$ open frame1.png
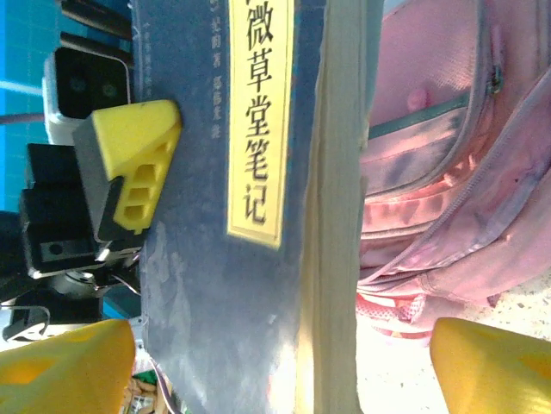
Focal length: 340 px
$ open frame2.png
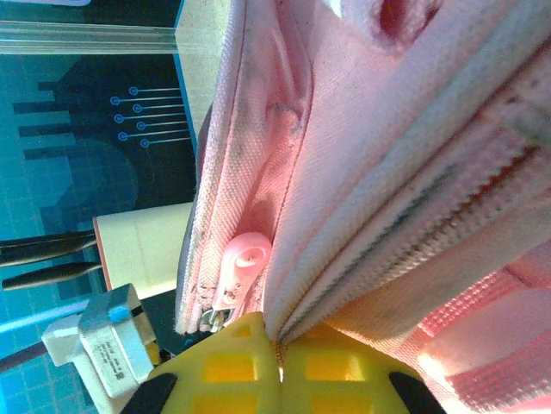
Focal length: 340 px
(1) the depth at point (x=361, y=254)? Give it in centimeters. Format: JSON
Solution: {"value_cm": 7.2}
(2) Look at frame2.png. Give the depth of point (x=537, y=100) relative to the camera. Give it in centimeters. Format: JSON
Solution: {"value_cm": 5.7}
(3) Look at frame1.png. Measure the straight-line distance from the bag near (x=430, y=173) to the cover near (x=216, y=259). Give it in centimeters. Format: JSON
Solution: {"value_cm": 15.3}
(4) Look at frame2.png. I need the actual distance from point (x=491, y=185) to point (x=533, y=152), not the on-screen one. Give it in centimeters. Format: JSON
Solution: {"value_cm": 0.9}
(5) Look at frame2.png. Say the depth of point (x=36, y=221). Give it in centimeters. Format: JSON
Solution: {"value_cm": 60.8}
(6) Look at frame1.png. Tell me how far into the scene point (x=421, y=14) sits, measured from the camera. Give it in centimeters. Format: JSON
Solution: {"value_cm": 23.6}
